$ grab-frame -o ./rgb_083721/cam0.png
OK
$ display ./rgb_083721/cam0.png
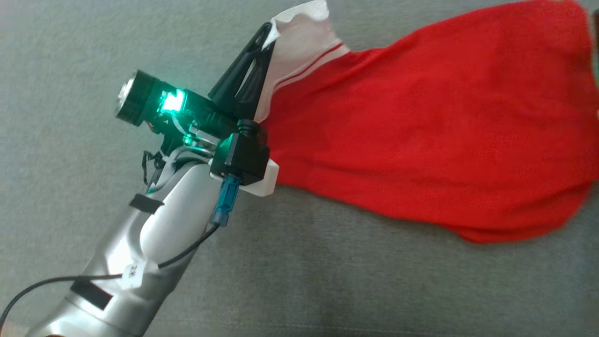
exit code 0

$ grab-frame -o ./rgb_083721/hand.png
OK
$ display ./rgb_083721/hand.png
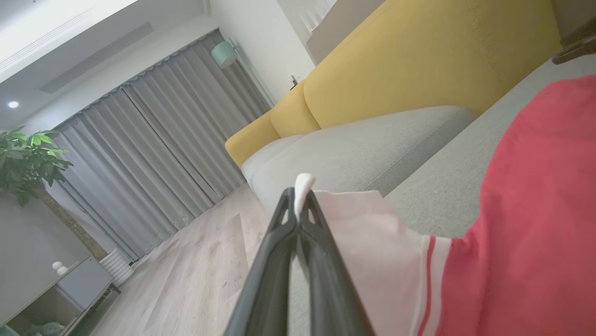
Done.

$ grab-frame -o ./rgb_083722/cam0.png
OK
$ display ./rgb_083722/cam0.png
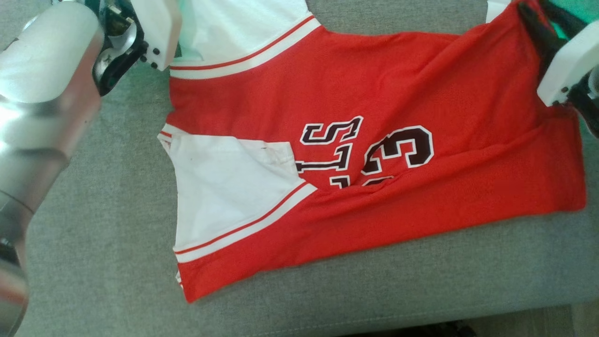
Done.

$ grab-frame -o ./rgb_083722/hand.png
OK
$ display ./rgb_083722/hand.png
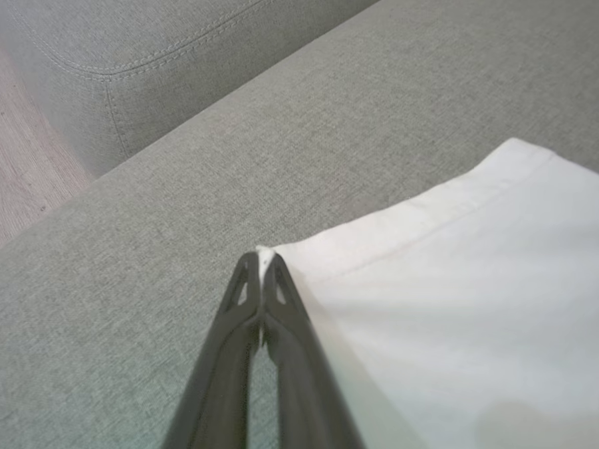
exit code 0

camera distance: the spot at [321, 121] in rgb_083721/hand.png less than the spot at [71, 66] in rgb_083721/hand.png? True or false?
true
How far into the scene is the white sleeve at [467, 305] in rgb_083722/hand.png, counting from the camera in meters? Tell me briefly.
The camera is 0.12 m from the white sleeve at [467, 305] in rgb_083722/hand.png.
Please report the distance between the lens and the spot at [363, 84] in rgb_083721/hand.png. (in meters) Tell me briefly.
I'd say 0.90 m.
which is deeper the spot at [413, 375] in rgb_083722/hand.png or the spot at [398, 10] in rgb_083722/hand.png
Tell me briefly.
My answer is the spot at [398, 10] in rgb_083722/hand.png.
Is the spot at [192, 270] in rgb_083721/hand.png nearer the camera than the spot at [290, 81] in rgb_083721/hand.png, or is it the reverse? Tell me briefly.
the spot at [192, 270] in rgb_083721/hand.png
